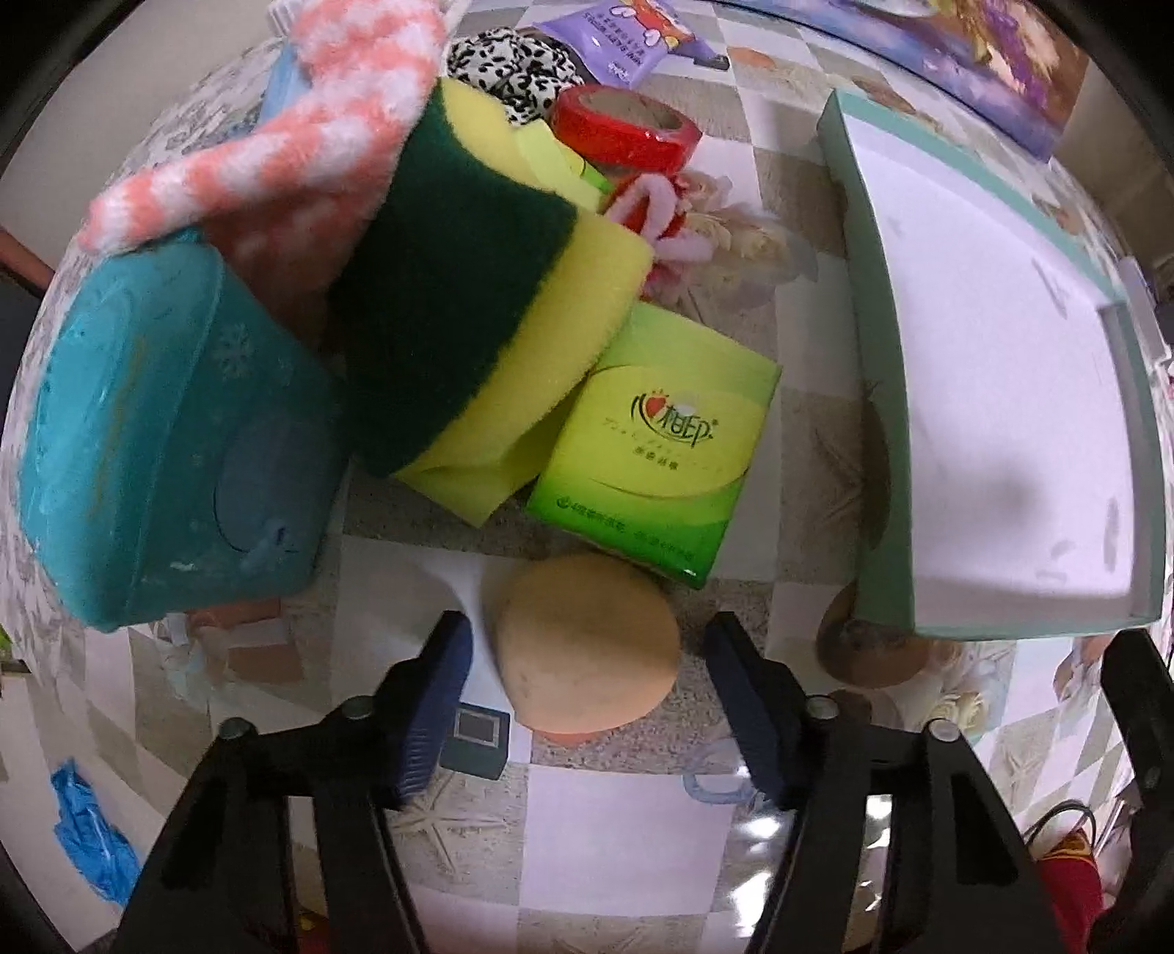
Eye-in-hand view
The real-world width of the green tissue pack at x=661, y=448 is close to 4 centimetres.
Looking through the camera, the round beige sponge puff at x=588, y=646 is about 11 centimetres away.
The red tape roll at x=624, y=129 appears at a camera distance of 11 centimetres.
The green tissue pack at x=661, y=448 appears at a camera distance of 10 centimetres.
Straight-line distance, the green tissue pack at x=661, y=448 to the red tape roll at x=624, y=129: 11 centimetres.
